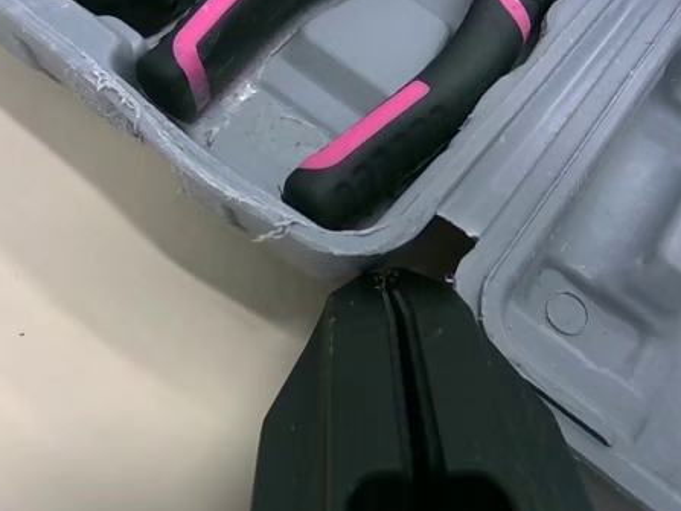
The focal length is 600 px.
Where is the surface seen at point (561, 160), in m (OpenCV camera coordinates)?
(0.034, -0.014, 0.092)

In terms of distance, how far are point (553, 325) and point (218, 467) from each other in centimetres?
6.1

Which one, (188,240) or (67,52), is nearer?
(67,52)

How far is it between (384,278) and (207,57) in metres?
0.05

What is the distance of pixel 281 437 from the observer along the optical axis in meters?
0.06

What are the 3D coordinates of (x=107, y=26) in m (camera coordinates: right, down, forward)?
(-0.040, -0.039, 0.100)

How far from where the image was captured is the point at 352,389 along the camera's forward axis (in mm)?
63

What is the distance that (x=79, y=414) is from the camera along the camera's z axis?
0.10 metres

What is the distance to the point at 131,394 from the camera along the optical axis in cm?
10.5

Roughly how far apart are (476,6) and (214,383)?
0.08 metres

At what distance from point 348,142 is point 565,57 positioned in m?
0.04

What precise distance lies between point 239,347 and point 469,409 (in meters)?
0.06

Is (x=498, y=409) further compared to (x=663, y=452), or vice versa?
(x=663, y=452)

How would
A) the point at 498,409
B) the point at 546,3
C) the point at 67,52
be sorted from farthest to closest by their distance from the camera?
the point at 546,3 → the point at 67,52 → the point at 498,409

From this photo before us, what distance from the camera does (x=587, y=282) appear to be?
0.10 meters

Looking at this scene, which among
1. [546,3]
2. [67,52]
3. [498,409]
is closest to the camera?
[498,409]

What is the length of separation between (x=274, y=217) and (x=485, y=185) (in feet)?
0.11

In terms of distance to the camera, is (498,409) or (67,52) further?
(67,52)

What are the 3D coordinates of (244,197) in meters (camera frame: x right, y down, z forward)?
(-0.014, -0.008, 0.086)

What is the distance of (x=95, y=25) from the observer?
0.10m

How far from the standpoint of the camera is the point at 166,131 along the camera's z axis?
0.297ft

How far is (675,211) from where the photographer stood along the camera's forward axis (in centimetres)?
10.7

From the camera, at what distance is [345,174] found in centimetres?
8.8
